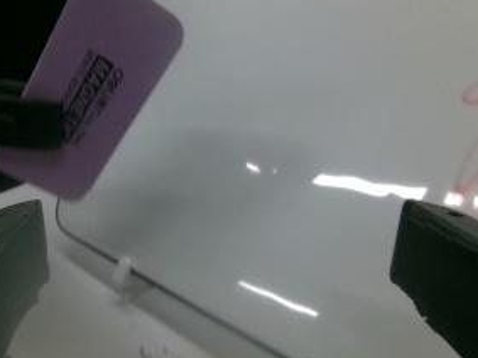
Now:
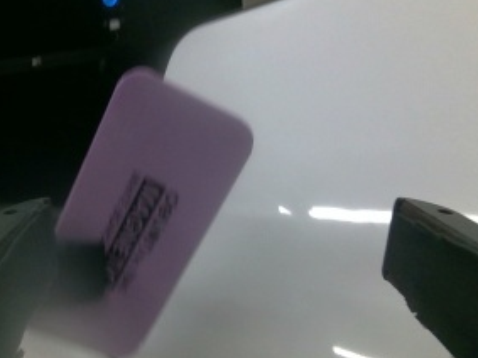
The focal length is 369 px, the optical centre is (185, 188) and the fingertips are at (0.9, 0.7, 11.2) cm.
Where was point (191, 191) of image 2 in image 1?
[133, 70]
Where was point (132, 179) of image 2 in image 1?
[88, 54]
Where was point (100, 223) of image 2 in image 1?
[61, 88]
